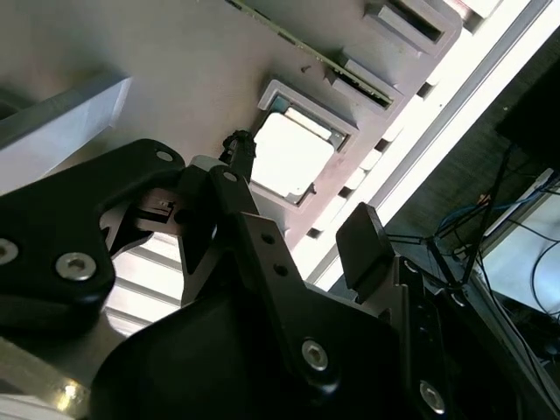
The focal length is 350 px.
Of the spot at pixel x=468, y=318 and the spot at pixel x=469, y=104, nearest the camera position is the spot at pixel x=468, y=318.
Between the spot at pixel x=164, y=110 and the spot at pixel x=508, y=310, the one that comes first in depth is the spot at pixel x=164, y=110.
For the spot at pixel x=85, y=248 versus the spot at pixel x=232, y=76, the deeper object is the spot at pixel x=232, y=76.
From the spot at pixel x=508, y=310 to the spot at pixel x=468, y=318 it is 171.5cm.
